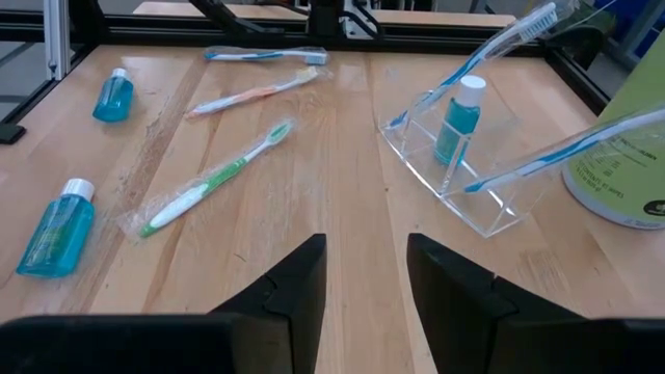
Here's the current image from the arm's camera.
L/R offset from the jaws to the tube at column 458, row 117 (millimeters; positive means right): +105
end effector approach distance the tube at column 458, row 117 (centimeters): 22
